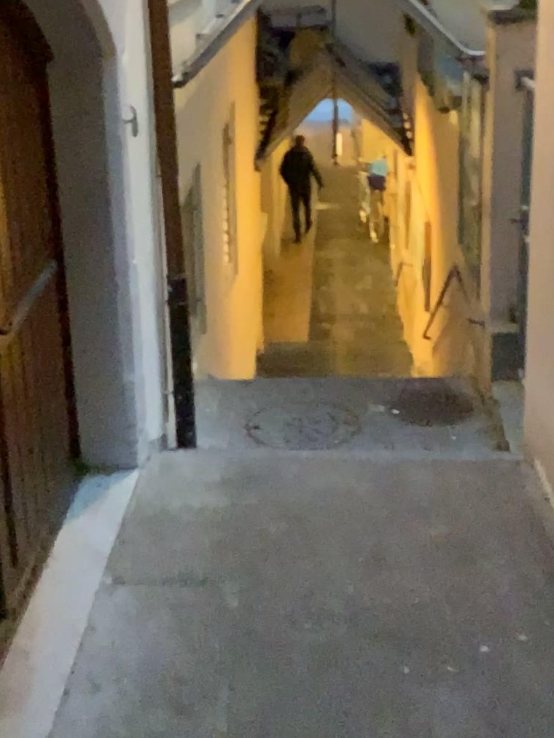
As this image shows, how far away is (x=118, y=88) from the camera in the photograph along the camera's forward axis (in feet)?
15.0

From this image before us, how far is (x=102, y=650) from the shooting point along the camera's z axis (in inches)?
149

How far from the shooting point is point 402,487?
485 cm

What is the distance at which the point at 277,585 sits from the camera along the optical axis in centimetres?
412

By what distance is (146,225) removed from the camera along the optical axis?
194 inches

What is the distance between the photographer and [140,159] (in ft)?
15.9

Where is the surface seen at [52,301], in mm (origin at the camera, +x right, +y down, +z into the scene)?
(-911, -275, 4682)

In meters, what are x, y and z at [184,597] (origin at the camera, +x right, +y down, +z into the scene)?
(-0.32, 0.77, 4.07)

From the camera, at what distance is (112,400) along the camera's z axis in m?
4.99

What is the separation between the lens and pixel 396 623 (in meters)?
3.87

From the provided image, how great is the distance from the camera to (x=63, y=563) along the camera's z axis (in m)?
4.31
